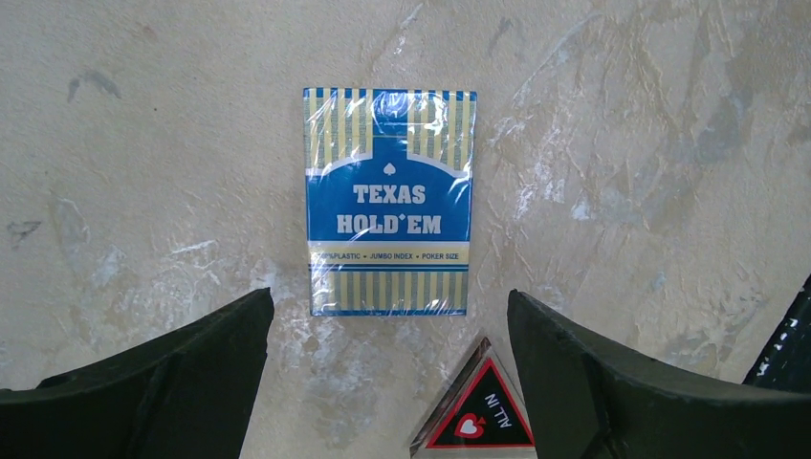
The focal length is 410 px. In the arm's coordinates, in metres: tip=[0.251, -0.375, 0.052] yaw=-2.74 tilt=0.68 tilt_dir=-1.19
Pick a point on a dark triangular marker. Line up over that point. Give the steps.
Dark triangular marker: at (473, 416)
Spot straight below the gripper: (391, 285)
Offset right in the picture ≈ 0.039 m
Offset up in the picture ≈ -0.071 m
Picture right, in the arm's axes = (cos(yaw), sin(yaw)) = (cos(-2.74), sin(-2.74)) = (-0.920, -0.391)
Picture up, in the arm's axes = (-sin(yaw), cos(yaw)) = (0.391, -0.920)
Move = offset right · picture right + offset up · picture up = 0.039 · (-0.920, -0.391) + (-0.071) · (0.391, -0.920) = (-0.064, 0.050) m
Goal = tip + move = (0.251, -0.375) + (-0.064, 0.050) = (0.187, -0.325) m
Length of the move = √((-0.064)² + 0.050²) = 0.081 m
Already lined up (within 0.02 m)? 0.081 ≥ 0.02, so no
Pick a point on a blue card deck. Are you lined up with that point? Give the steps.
Blue card deck: at (389, 201)
Spot straight below the gripper: (391, 285)
Offset right in the picture ≈ -0.001 m
Offset up in the picture ≈ 0.034 m
Picture right, in the arm's axes = (cos(yaw), sin(yaw)) = (cos(-2.74), sin(-2.74)) = (-0.920, -0.391)
Picture up, in the arm's axes = (-sin(yaw), cos(yaw)) = (0.391, -0.920)
Move = offset right · picture right + offset up · picture up = -0.001 · (-0.920, -0.391) + 0.034 · (0.391, -0.920) = (0.014, -0.031) m
Goal = tip + move = (0.251, -0.375) + (0.014, -0.031) = (0.265, -0.406) m
Length of the move = √(0.014² + (-0.031)²) = 0.034 m
Lined up (within 0.02 m)? 0.034 ≥ 0.02, so no
